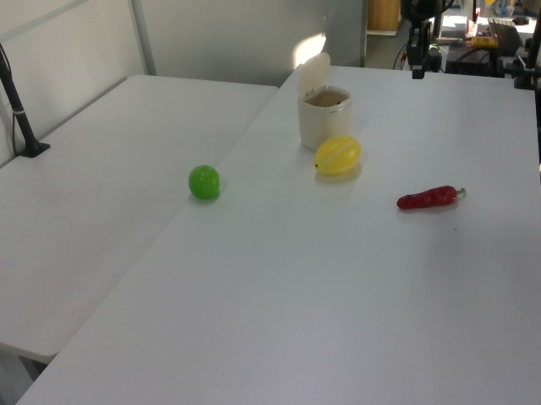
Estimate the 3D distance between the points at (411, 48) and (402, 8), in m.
0.075
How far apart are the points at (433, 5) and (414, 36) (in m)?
0.060
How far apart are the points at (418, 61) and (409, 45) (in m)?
0.052
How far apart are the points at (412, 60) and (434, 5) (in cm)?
10.6
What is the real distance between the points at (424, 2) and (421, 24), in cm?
3.9
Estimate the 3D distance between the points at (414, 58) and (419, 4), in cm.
10.3
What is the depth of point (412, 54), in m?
0.961
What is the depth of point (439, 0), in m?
0.920
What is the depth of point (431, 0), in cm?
91.0
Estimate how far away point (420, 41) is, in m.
0.962
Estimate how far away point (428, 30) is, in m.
0.955
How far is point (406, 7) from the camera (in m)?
0.932
